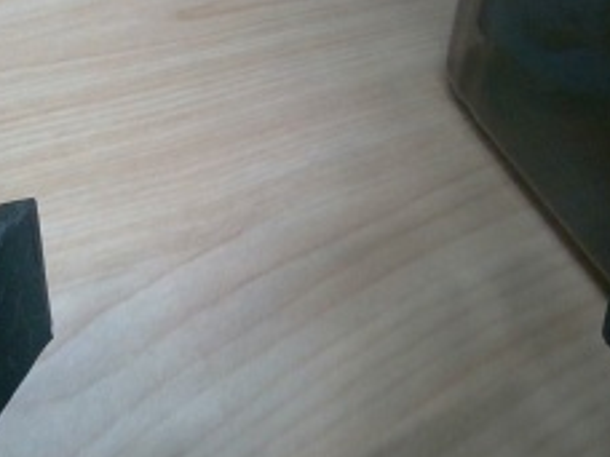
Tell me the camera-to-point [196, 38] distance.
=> It's about 19.3 centimetres away.
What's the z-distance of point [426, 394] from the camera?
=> Approximately 13.4 centimetres.
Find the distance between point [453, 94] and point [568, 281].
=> Somewhere around 6.9 centimetres.
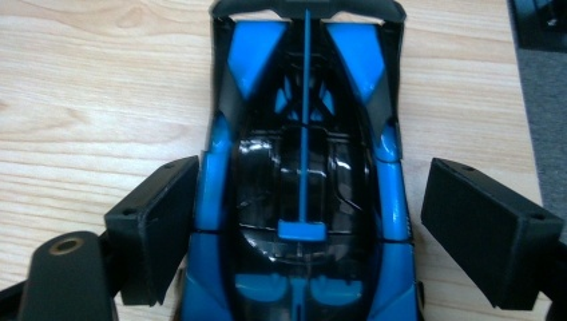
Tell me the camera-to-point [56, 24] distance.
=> It's about 14.5 centimetres away.
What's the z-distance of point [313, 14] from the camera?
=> Approximately 9.0 centimetres.
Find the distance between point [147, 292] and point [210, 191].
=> Somewhere around 2.7 centimetres.
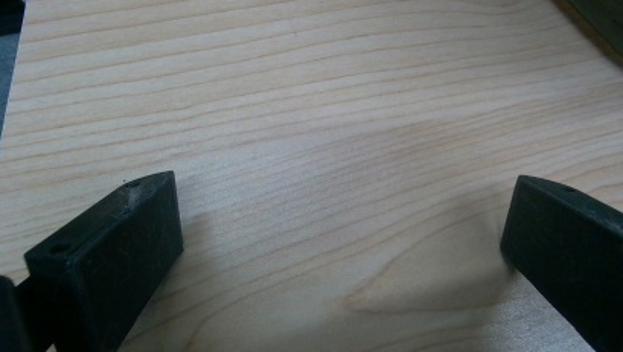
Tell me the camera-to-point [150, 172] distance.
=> It's about 10.4 centimetres away.
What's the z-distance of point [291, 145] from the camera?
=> Approximately 10.9 centimetres.
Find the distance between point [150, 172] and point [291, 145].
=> Somewhere around 4.6 centimetres.
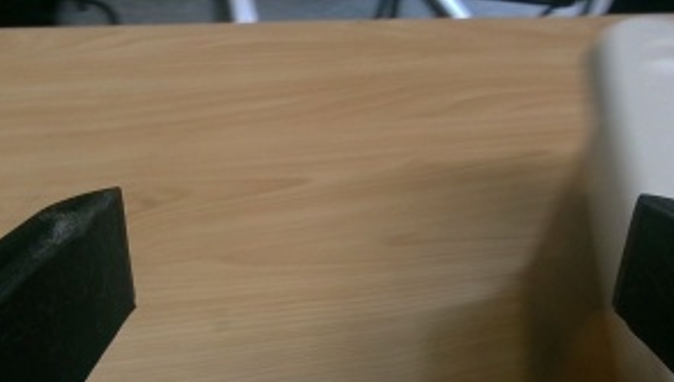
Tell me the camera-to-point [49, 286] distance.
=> It's about 6.7 centimetres away.
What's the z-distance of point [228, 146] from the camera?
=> Approximately 31.9 centimetres.
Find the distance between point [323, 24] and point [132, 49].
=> Somewhere around 16.2 centimetres.
